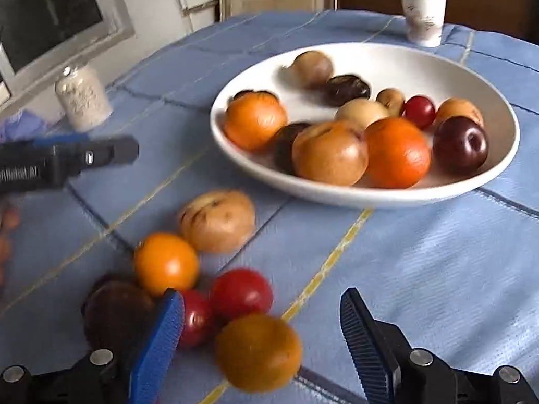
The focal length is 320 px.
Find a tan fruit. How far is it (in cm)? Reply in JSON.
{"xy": [332, 150], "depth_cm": 16.3}
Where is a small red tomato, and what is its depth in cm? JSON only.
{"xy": [239, 291], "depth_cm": 15.1}
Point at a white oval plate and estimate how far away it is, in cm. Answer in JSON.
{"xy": [387, 65], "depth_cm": 30.8}
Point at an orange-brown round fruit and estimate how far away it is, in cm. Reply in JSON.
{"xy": [256, 115], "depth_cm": 22.0}
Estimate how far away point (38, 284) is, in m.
0.208
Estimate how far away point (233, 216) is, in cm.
18.2
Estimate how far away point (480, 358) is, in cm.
12.0
